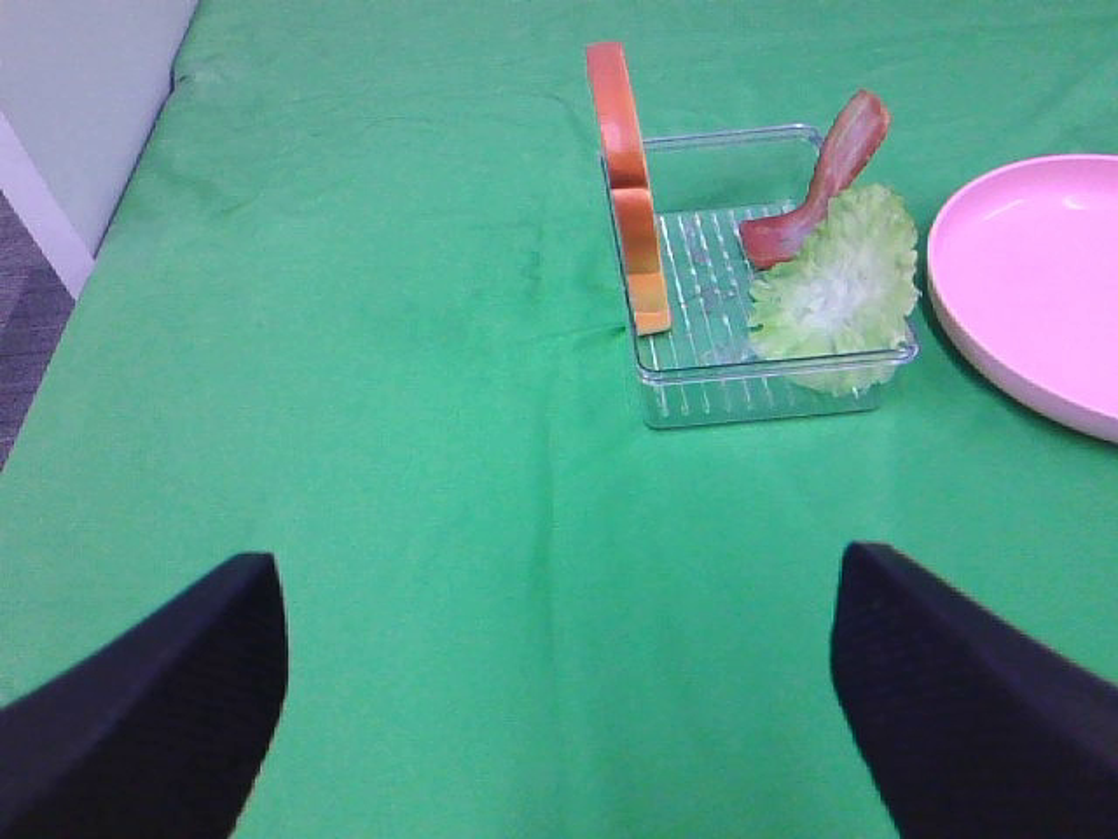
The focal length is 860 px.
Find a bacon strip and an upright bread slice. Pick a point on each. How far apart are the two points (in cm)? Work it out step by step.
Bacon strip: pixel (821, 175), depth ≈ 49.9 cm
Upright bread slice: pixel (626, 193), depth ≈ 41.8 cm
Offset across the image ≈ 12.2 cm
Depth offset = 49.9 − 41.8 = 8.1 cm
Distance = √(offset across the image² + depth offset²) = √(12.2² + 8.1²) = 14.6 cm
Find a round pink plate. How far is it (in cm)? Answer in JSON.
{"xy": [1042, 282], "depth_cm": 48.6}
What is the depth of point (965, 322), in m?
0.47
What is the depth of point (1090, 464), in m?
0.42
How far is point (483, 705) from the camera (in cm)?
35.6
